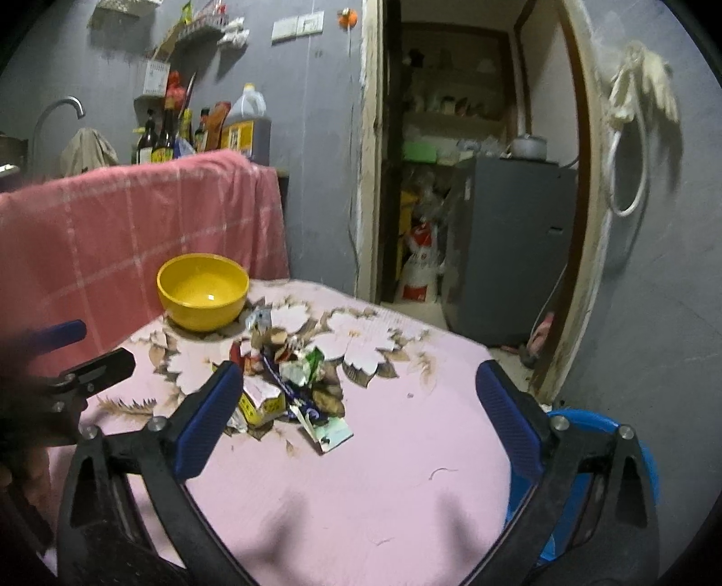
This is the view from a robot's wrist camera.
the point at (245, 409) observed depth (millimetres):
212
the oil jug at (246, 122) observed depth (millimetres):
552
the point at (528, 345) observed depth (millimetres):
1044
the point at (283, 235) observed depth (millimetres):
704
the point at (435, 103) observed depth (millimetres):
1587
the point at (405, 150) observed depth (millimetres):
1630
